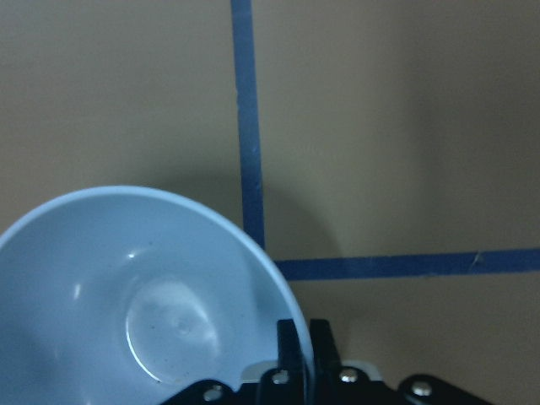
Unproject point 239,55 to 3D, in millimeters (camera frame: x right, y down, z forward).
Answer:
(-16, -70, 185)

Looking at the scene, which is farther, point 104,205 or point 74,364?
point 74,364

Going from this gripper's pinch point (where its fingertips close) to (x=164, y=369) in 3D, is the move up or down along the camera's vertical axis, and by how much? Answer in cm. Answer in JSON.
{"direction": "down", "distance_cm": 2.1}

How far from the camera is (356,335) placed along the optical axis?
181mm

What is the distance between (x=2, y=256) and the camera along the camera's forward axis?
0.151 m

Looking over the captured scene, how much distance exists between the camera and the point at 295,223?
183 mm

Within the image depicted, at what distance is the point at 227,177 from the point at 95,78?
0.082 meters

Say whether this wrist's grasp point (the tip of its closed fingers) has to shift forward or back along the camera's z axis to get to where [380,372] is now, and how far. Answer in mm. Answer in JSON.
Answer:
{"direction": "forward", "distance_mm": 20}

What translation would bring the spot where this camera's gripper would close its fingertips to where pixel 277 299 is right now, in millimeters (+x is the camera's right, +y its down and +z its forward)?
(-10, -17, 3)

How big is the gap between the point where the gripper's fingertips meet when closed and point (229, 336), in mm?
38

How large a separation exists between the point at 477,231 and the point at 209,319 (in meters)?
0.128

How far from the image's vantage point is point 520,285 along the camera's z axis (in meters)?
0.173

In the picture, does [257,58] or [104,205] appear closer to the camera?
[104,205]

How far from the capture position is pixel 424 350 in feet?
0.583

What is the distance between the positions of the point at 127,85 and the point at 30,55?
54 mm

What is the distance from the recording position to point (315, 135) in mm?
182

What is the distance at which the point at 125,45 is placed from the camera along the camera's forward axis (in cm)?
19.1

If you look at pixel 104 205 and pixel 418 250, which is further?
pixel 418 250

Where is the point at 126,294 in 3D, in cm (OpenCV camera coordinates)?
(-6.9, 4.2, 18.4)

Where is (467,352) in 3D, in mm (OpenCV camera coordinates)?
(88, 67, 176)

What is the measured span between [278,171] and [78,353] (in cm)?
12.4

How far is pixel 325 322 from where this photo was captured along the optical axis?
155mm

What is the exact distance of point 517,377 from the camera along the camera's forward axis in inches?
6.83

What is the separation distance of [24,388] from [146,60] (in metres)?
0.155

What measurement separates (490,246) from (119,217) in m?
0.162
